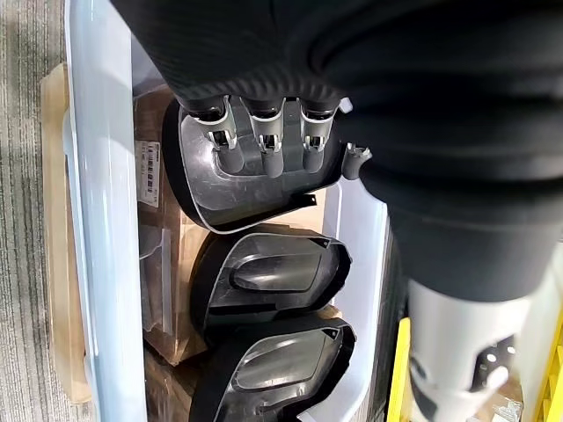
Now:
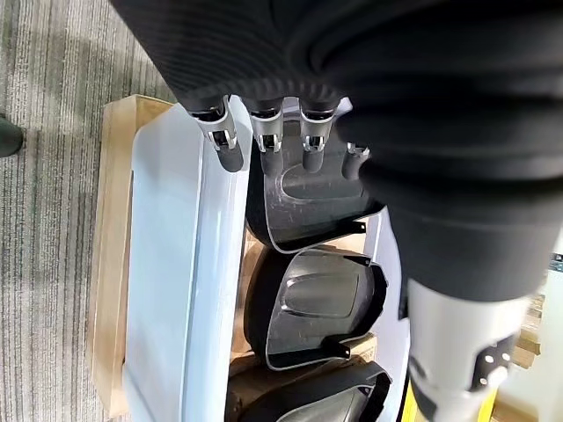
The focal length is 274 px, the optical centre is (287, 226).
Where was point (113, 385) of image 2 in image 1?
[73, 374]
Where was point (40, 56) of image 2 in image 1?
out of view
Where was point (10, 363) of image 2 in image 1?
out of view
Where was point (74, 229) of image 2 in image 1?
[21, 218]
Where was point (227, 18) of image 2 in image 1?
on the gripper
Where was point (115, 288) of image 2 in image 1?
[63, 275]
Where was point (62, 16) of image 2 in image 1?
out of view
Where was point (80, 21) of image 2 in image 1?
out of view
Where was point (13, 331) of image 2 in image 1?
out of view
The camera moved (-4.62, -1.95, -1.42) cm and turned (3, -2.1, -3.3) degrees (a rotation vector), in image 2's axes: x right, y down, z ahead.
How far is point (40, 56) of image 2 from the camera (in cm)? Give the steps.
Same point in image 1: out of view, so can't triangulate
Estimated depth ≈ 40.4 cm
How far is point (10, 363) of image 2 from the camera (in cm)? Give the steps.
Same point in image 1: out of view, so can't triangulate
Estimated depth ≈ 43.0 cm
